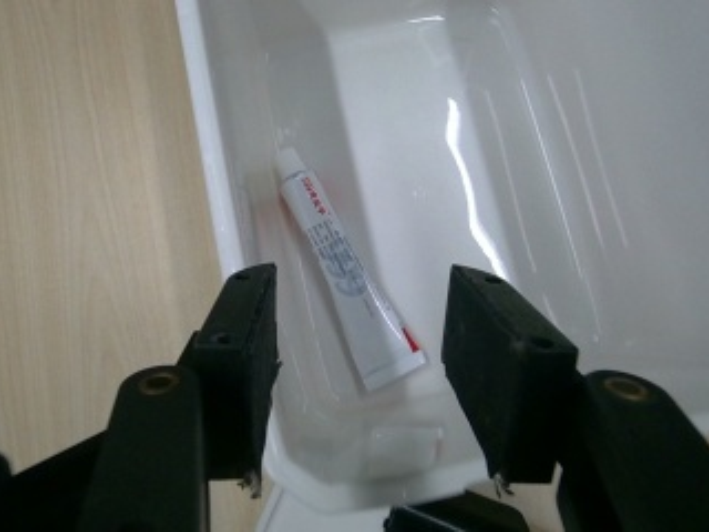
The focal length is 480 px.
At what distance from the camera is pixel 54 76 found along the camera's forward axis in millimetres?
282

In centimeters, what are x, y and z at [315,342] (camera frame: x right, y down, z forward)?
(-2.1, 4.1, 26.0)

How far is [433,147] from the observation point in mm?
283

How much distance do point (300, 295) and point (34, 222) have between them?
16.5 centimetres

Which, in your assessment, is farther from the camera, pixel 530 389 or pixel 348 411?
pixel 348 411

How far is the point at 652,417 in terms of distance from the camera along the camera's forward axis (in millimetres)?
64

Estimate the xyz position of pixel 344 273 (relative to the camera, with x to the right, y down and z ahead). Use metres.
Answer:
(-0.006, 0.004, 0.259)

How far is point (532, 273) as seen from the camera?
27.5 cm

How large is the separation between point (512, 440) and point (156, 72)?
0.29 meters

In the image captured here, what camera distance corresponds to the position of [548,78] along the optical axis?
27.9cm

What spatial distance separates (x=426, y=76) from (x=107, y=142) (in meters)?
0.20

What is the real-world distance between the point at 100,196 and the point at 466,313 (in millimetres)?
253

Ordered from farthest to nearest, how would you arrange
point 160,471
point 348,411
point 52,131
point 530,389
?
point 52,131 → point 348,411 → point 530,389 → point 160,471

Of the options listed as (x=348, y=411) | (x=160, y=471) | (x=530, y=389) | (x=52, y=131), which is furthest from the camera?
(x=52, y=131)

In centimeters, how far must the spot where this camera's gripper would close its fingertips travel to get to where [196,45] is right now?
8.7

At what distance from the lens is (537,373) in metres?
0.07

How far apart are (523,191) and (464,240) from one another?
45mm

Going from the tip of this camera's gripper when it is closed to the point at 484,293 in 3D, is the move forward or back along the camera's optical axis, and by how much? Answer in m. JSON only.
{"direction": "back", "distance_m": 0.024}

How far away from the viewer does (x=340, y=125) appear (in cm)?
28.2

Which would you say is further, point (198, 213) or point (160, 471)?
point (198, 213)

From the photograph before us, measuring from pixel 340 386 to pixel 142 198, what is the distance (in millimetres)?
157

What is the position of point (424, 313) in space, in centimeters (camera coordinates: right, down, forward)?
(3.8, 2.6, 26.8)

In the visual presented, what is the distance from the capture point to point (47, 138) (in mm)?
276

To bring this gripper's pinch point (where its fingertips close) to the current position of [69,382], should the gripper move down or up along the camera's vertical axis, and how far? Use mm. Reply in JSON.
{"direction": "down", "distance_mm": 57}

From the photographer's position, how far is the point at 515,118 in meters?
0.29

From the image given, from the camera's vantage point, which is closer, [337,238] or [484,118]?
[337,238]

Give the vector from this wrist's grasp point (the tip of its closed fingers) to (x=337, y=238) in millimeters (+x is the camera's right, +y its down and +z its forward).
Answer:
(-8, -23, 146)
